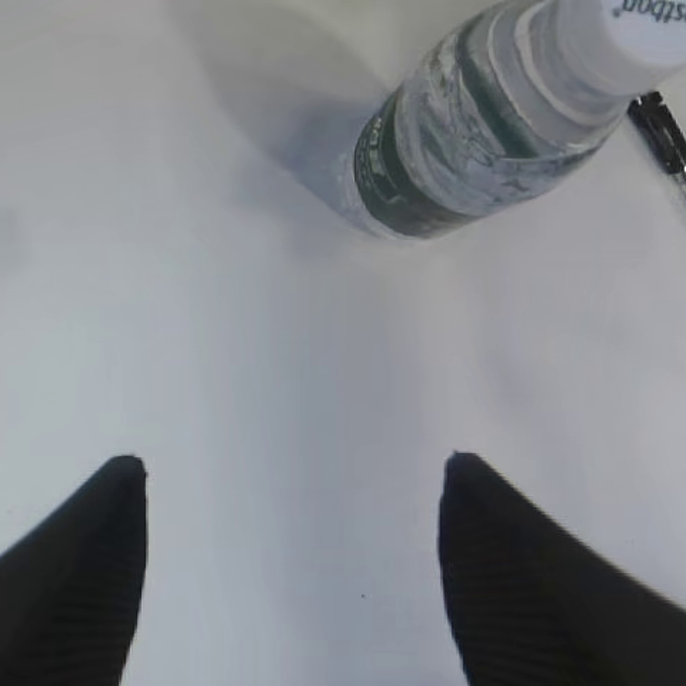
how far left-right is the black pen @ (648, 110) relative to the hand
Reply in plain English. The lateral shift required before the jaws line up with the black pen @ (648, 110) is 17.0 centimeters to the right.
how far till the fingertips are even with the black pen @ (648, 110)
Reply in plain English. The fingertips would draw level with the black pen @ (648, 110) after a forward move of 25.2 centimeters.
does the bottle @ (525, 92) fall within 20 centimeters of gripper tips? Yep
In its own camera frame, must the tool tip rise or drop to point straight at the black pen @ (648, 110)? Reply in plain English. Aiming the end effector at the black pen @ (648, 110) requires, in the camera image, a move up.
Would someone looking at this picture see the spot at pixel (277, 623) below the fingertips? Yep.
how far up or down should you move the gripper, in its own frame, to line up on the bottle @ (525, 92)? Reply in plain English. In gripper coordinates, the vertical correction needed to align with the bottle @ (525, 92) is 6.2 centimeters up.
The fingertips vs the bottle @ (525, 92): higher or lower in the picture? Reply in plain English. The fingertips are lower in the picture.
